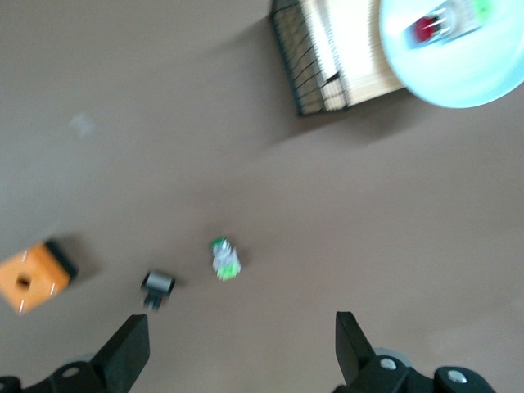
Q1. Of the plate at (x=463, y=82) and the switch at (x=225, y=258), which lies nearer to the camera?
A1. It looks like the plate is nearer.

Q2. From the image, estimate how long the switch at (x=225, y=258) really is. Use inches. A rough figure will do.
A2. 3 in, roughly.

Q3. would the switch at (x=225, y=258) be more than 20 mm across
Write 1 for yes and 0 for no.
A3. 1

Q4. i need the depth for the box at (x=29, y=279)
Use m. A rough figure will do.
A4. 0.48 m.

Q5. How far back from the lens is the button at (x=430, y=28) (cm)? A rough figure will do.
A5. Somewhere near 32 cm.

